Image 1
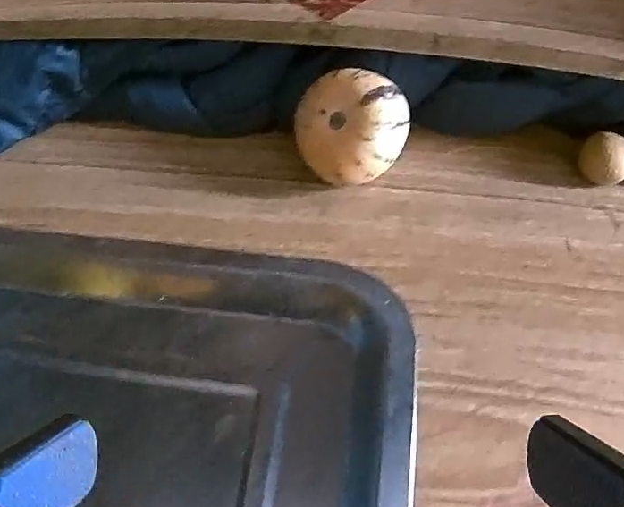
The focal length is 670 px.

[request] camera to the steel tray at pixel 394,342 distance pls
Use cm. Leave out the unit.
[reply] 23.3
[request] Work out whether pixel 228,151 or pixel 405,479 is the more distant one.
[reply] pixel 228,151
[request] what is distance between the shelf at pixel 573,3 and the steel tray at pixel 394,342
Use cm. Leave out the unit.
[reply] 19.4
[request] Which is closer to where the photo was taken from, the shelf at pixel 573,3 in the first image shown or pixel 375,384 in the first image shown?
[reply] pixel 375,384 in the first image shown
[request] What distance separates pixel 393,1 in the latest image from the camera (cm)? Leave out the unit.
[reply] 28.8
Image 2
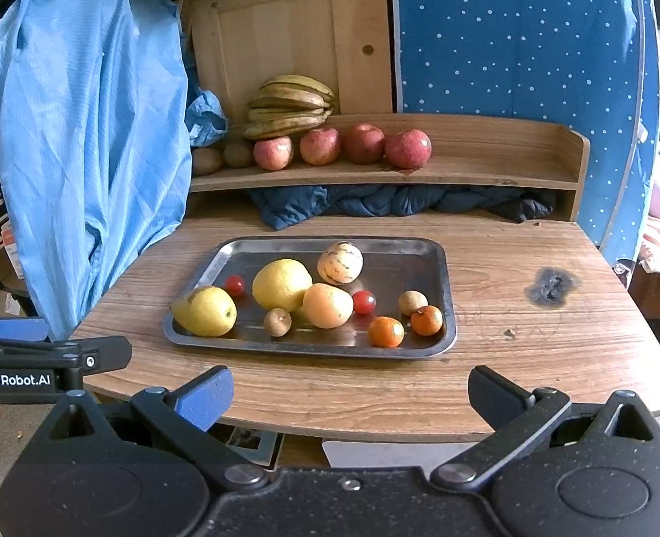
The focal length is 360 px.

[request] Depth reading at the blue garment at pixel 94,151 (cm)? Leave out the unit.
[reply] 40.1
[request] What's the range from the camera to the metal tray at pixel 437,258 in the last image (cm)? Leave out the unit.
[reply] 42.2
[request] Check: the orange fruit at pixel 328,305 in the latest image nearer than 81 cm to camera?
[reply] yes
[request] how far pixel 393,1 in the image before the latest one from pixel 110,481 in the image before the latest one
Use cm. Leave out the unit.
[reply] 23.2
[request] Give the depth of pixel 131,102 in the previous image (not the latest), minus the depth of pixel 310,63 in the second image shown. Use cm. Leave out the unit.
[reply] -22.3
